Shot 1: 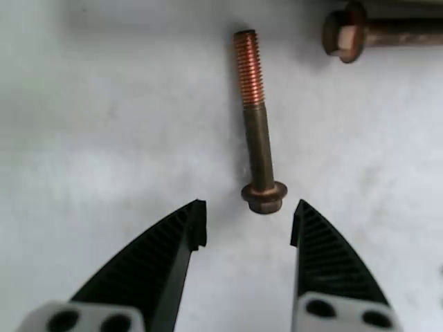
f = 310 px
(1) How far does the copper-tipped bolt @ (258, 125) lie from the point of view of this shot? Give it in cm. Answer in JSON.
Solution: {"estimate_cm": 13.6}
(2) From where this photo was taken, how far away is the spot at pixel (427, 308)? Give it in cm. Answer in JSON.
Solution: {"estimate_cm": 18.1}
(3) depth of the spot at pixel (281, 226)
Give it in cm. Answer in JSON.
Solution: {"estimate_cm": 16.2}
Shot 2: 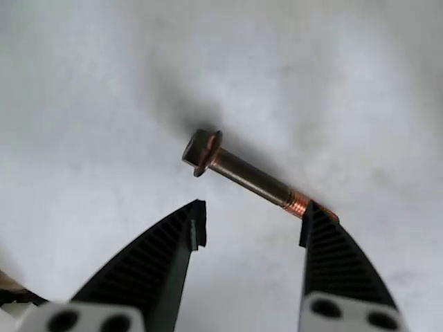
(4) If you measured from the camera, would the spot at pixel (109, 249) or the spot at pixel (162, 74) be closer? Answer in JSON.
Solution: {"estimate": "spot at pixel (162, 74)"}
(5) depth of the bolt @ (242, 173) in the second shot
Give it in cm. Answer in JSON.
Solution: {"estimate_cm": 13.4}
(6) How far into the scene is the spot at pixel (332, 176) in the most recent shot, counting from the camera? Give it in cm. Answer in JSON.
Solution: {"estimate_cm": 14.0}
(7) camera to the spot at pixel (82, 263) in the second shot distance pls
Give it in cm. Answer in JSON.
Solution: {"estimate_cm": 19.0}
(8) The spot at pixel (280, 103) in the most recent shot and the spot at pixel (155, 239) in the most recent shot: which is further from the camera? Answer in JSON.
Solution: {"estimate": "spot at pixel (280, 103) in the most recent shot"}
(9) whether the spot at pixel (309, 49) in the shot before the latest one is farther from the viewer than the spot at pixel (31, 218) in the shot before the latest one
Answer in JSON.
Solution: {"estimate": false}
